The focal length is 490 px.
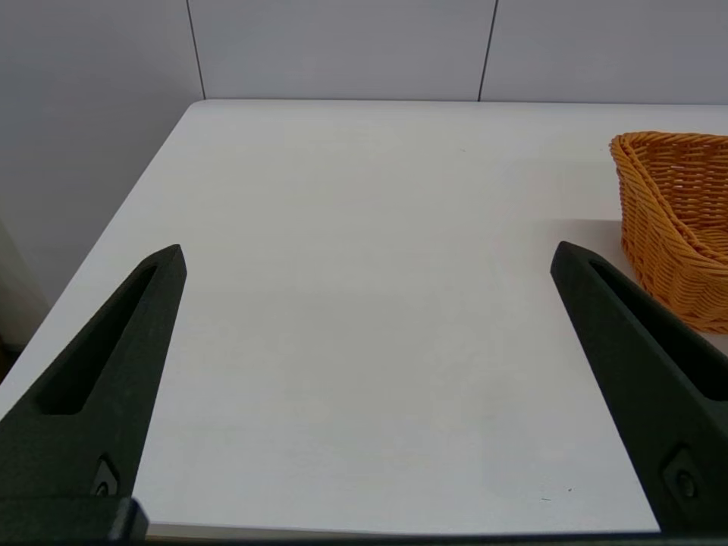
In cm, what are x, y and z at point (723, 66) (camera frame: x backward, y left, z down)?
(-69.8, -49.6, -28.5)

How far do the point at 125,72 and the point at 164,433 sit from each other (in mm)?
580

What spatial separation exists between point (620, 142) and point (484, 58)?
309 mm

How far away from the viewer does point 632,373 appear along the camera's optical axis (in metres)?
0.093

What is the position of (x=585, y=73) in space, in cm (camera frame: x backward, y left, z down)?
(-69.8, -30.8, -27.8)

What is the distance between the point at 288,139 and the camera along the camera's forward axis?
0.607 meters

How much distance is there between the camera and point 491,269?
0.438m

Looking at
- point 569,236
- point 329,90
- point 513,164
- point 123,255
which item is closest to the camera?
point 123,255

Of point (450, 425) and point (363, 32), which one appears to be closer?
point (450, 425)

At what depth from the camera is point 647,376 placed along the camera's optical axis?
0.088 m

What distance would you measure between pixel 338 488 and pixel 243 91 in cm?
59.3

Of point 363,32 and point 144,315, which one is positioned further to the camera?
point 363,32

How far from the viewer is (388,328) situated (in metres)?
0.379

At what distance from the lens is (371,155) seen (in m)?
0.584

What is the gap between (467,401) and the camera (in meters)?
0.333

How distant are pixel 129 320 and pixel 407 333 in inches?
11.72

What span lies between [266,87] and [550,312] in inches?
20.12

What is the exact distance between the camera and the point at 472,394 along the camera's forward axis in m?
0.336

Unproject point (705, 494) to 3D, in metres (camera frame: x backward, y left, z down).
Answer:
(-0.074, -0.050, 0.033)

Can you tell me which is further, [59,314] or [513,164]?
[513,164]

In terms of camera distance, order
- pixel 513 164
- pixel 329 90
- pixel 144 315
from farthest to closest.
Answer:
pixel 329 90, pixel 513 164, pixel 144 315

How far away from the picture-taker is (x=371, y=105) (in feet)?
2.290

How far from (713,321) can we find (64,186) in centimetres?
89.9
